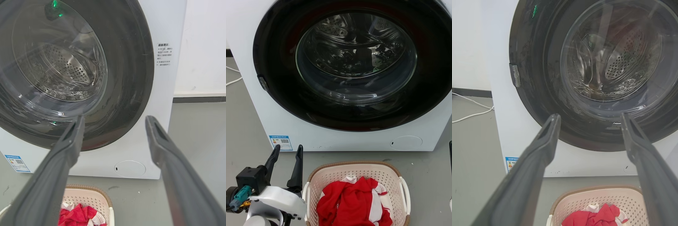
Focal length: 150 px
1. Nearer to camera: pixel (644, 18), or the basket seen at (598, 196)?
pixel (644, 18)
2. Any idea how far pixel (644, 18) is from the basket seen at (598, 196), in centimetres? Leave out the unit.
51.9
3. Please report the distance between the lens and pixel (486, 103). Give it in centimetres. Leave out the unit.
110.3
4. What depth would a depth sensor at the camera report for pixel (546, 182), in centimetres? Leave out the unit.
64.3
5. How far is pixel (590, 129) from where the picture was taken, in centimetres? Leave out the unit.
43.9
